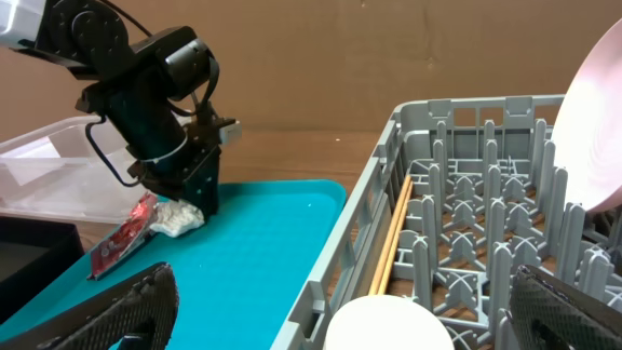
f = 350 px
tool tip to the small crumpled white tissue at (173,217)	0.416 meters
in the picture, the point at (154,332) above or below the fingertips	below
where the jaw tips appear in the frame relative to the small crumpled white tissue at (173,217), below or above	below
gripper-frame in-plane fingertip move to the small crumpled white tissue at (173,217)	left: 0.219 meters / down: 0.188 meters
